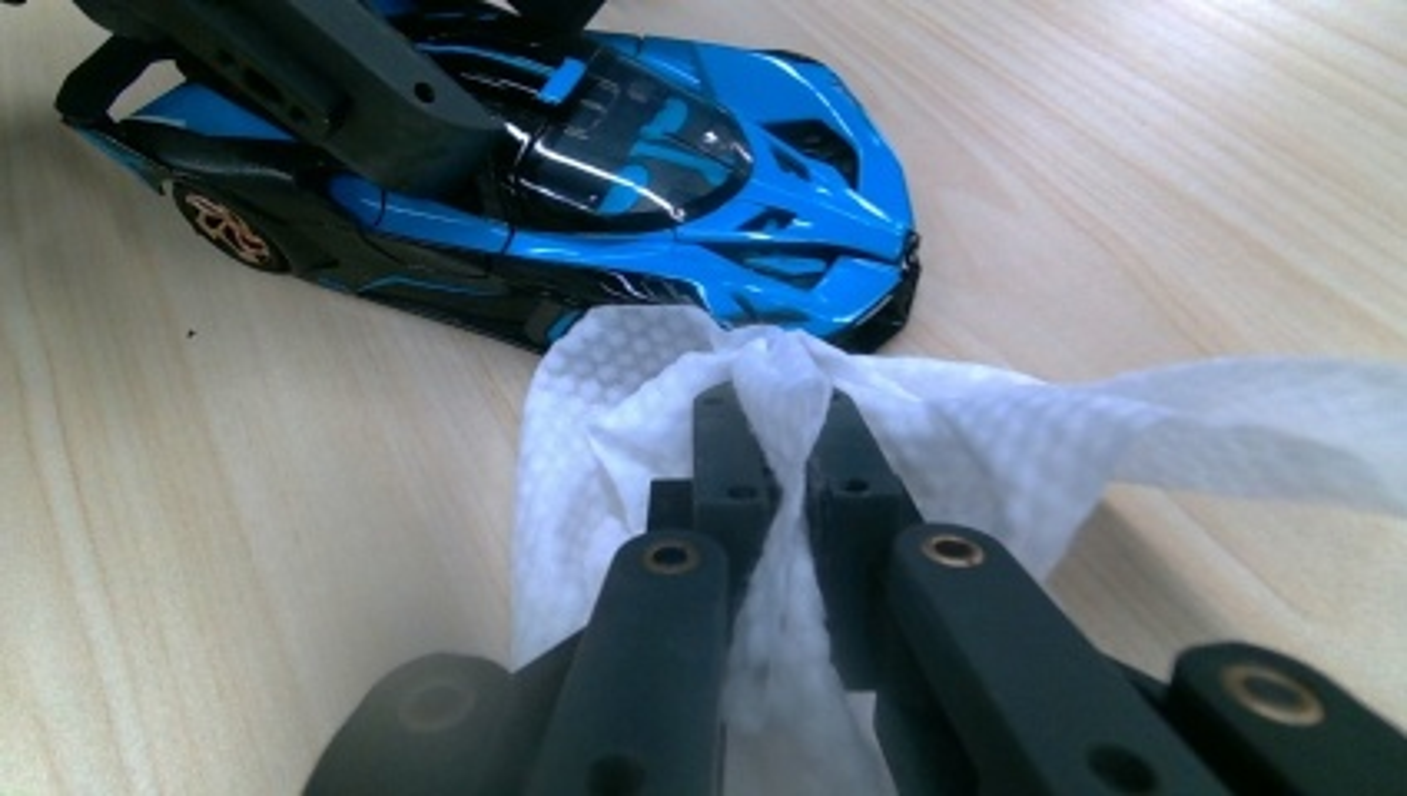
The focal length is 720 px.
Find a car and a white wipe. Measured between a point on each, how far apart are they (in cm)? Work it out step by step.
Car: at (685, 180), depth ≈ 12.0 cm
White wipe: at (1010, 446), depth ≈ 8.7 cm
Gap in the image plane ≈ 5.8 cm
Depth gap = 12.0 − 8.7 = 3.3 cm
Distance = √(gap in the image plane² + depth gap²) = √(5.8² + 3.3²) = 6.7 cm
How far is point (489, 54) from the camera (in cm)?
12.3
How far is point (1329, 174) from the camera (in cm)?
15.1
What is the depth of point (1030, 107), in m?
0.165
